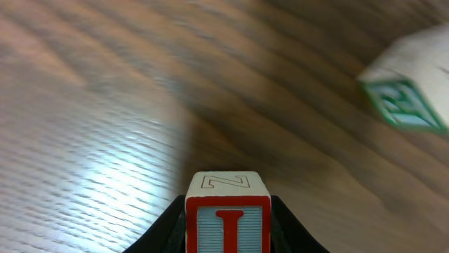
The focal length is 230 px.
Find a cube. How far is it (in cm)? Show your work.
Position in the image: (228, 199)
Endpoints: (186, 212), (270, 212)
Size in the image = 270 - 186 = 84 px
Physical size ≈ 2.9 cm
Depth = focal length × physical size / size in the image = 230 × 2.9 / 84 = 7.9 cm
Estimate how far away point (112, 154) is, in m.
0.106
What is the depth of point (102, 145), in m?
0.105
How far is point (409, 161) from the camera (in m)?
0.122
